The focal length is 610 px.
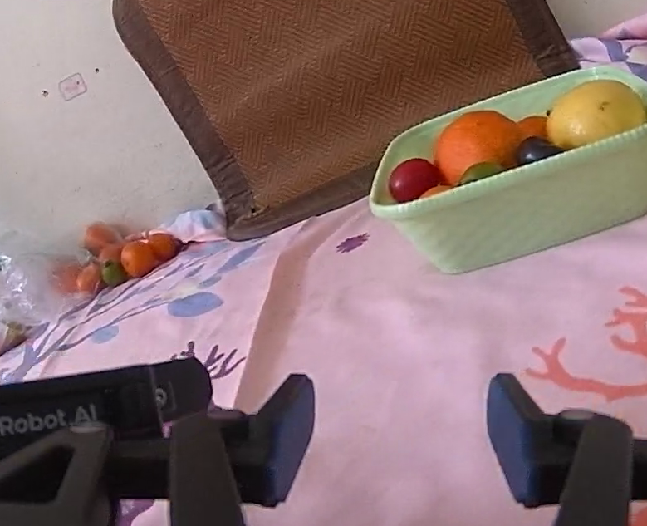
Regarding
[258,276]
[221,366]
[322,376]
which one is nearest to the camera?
[322,376]

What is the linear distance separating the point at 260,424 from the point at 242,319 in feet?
1.02

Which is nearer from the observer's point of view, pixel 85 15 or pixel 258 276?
pixel 258 276

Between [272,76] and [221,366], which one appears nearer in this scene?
[221,366]

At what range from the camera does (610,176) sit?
0.28 metres

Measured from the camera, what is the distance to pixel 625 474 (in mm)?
73

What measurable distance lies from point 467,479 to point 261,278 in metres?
0.28

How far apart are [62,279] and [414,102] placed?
42.0 cm

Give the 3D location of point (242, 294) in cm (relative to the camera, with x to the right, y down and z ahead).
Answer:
(-6.0, 2.3, 45.4)

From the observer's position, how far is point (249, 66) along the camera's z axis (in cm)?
60.3

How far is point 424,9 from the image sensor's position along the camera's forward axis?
1.783 feet

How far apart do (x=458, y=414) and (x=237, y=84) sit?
1.530 feet

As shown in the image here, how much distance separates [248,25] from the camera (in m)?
0.58

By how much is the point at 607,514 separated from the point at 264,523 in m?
0.20

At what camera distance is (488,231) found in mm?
313

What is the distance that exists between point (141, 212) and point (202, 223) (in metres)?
0.10

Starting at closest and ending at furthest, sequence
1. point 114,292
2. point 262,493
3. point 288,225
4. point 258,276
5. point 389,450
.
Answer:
point 262,493 → point 389,450 → point 258,276 → point 288,225 → point 114,292

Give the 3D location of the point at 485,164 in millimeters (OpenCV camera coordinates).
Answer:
(87, -54, 325)

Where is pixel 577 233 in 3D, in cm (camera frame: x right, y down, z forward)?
(13.4, -1.5, 30.9)

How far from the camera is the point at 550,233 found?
309 millimetres

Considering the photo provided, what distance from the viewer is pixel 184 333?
43.7 centimetres

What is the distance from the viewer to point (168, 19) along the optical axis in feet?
1.94

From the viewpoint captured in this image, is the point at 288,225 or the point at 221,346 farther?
the point at 288,225
